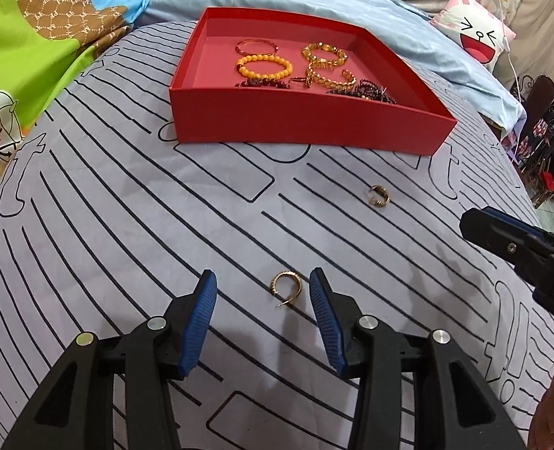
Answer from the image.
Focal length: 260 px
Q: Nearer to camera: pixel [435, 213], or pixel [325, 312]? Answer in a sentence.
A: Pixel [325, 312] is closer to the camera.
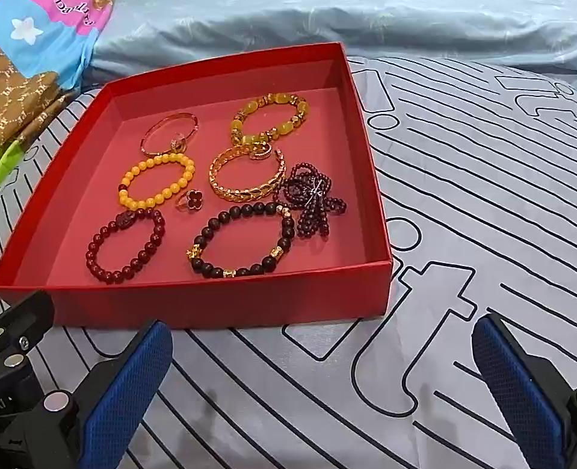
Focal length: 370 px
Q: Nearer to camera: pixel [23, 44], or pixel [516, 450]? Answer in a sentence.
A: Pixel [516, 450] is closer to the camera.
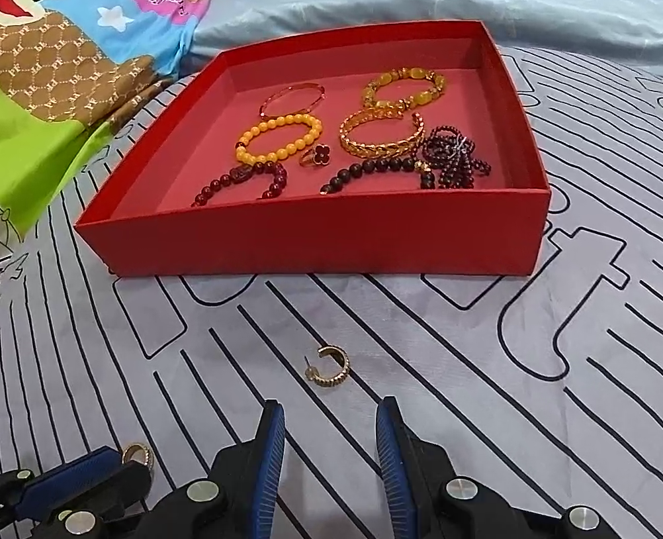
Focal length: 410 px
Q: Nearer to camera: pixel [230, 262], or pixel [564, 277]? Answer in a sentence.
A: Pixel [564, 277] is closer to the camera.
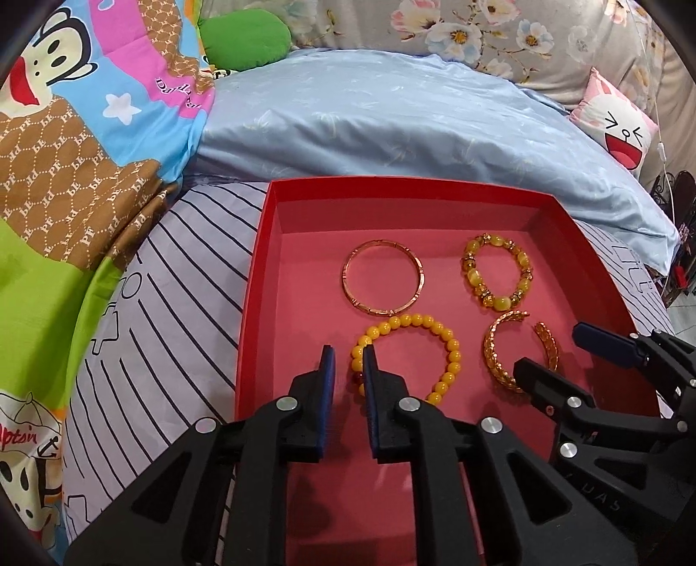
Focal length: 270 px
Q: Nearer to camera: pixel [174, 234], or pixel [472, 409]? Answer in a sentence.
A: Pixel [472, 409] is closer to the camera.
